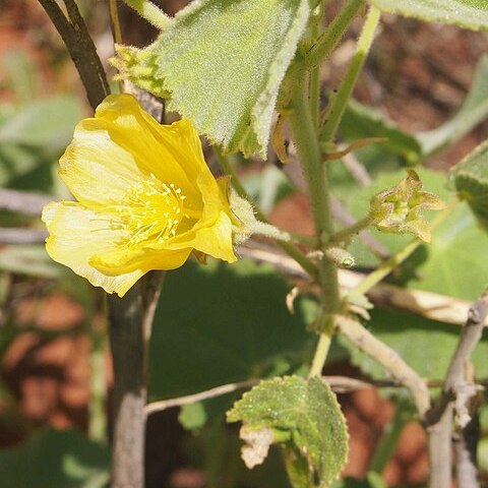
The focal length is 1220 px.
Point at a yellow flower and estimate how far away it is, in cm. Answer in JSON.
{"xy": [136, 198], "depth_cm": 25.1}
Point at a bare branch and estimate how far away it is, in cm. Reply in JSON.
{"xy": [376, 293], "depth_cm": 30.7}
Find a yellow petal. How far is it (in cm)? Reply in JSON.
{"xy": [129, 154], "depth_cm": 24.8}
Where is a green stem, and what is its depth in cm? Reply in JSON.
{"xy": [317, 210], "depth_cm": 25.2}
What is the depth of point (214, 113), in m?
0.213
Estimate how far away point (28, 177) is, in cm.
44.2
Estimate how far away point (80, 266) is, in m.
0.240
